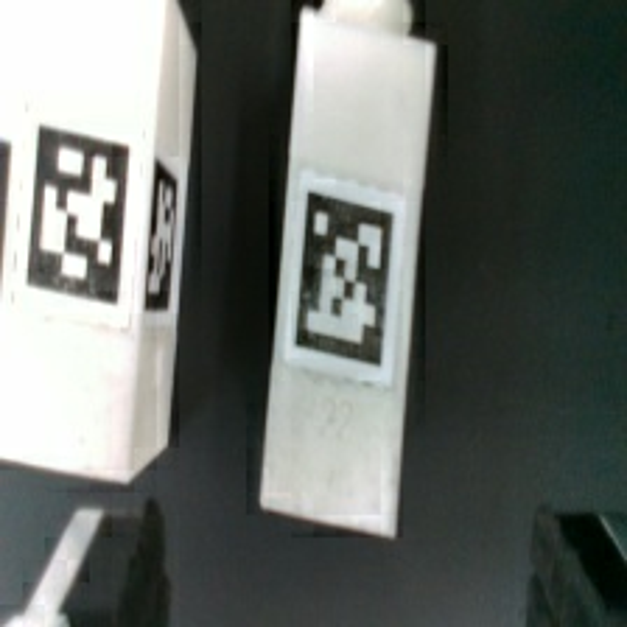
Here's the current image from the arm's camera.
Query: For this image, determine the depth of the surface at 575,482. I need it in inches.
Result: ~5.2 in
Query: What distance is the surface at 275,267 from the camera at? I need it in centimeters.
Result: ~12.8 cm
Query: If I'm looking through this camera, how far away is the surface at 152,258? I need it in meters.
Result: ~0.099 m
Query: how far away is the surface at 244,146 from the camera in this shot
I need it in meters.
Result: ~0.129 m
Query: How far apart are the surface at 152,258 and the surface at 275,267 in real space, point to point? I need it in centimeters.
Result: ~3.8 cm
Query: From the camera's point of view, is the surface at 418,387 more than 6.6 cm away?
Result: yes
